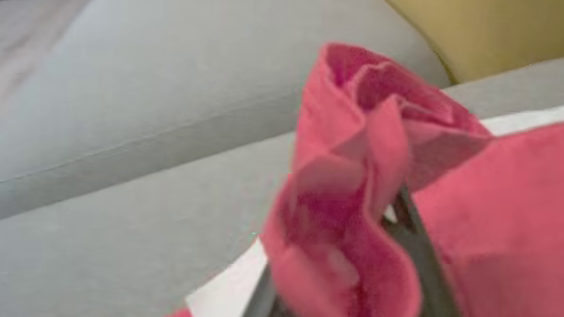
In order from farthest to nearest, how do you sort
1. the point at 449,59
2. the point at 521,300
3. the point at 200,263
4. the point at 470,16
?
the point at 449,59
the point at 470,16
the point at 200,263
the point at 521,300

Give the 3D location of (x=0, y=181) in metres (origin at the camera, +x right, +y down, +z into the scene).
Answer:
(-0.287, 0.023, 0.521)

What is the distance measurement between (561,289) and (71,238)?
11.43 inches

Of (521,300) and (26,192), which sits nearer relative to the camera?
(521,300)

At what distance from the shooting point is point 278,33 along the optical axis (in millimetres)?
579

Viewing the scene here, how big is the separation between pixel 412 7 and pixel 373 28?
0.319ft

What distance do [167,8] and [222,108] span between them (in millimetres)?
324

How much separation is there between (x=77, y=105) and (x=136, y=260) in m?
0.336

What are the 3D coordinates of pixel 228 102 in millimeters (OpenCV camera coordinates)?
(-56, -60, 507)

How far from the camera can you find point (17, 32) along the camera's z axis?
248.1 cm

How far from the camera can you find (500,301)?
15.4 centimetres

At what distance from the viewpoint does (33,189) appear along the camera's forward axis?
1.680 ft

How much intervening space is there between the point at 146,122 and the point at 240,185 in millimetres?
230

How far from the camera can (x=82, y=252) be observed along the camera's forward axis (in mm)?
308

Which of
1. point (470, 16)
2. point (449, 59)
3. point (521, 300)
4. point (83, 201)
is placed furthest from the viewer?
point (449, 59)

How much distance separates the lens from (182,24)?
2.180 ft

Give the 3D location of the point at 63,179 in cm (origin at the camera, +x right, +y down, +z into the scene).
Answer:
(-22.0, 2.1, 51.0)

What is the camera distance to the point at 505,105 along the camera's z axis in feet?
1.072

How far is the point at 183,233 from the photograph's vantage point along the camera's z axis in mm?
291

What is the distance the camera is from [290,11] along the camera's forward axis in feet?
2.070

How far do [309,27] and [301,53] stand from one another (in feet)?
0.197

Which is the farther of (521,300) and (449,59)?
(449,59)
